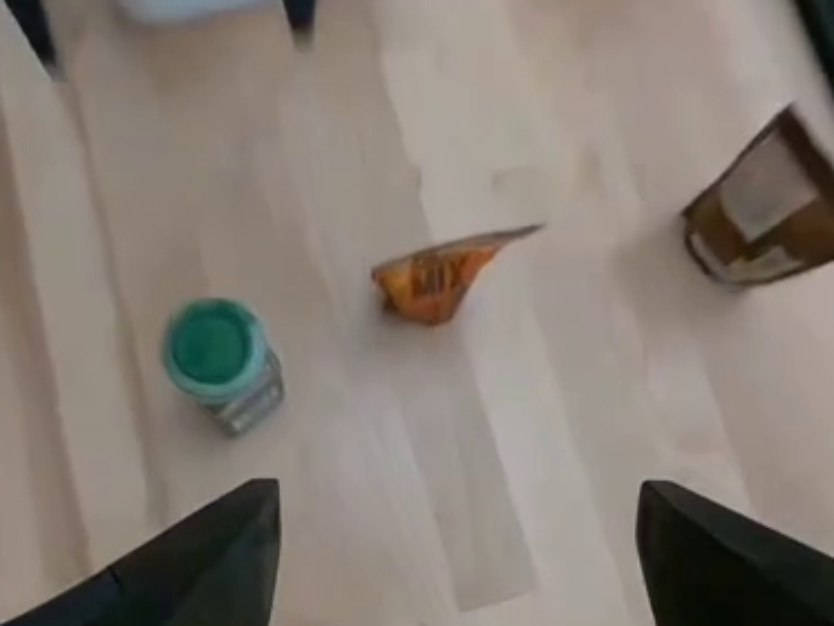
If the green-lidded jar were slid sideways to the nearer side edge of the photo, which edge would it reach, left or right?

left

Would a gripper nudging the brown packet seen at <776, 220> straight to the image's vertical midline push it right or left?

left

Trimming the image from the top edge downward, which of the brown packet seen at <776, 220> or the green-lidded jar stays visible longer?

the green-lidded jar

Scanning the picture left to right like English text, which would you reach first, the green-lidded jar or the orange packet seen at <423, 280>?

the green-lidded jar

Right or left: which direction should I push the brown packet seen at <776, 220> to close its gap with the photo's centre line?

left

